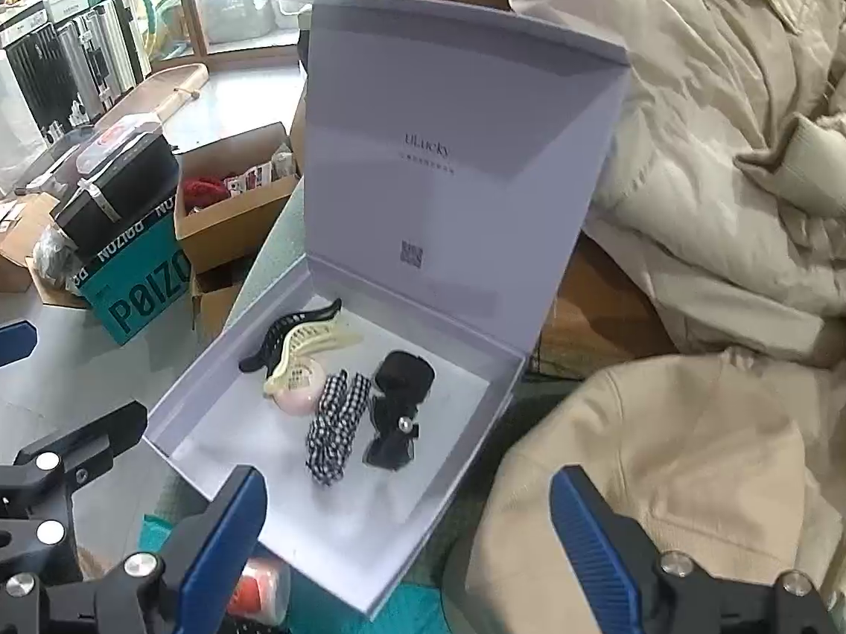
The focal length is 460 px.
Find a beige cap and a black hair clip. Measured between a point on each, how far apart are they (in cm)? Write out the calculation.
Beige cap: pixel (690, 449), depth ≈ 24.8 cm
Black hair clip: pixel (404, 379), depth ≈ 36.2 cm
Difference in the image plane ≈ 18.6 cm
Depth difference = 36.2 − 24.8 = 11.4 cm
Distance = √(difference in the image plane² + depth difference²) = √(18.6² + 11.4²) = 21.8 cm
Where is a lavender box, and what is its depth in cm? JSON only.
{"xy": [462, 126], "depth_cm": 25.8}
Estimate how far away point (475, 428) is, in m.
0.378
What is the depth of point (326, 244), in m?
0.386
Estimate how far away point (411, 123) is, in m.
0.271
